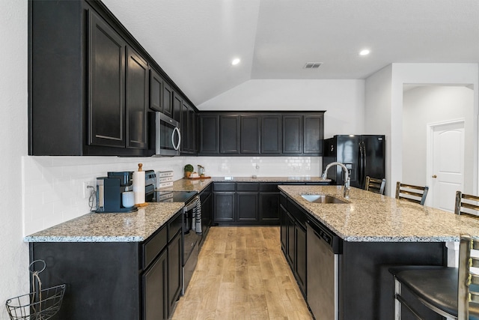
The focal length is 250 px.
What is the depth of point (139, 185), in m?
2.145
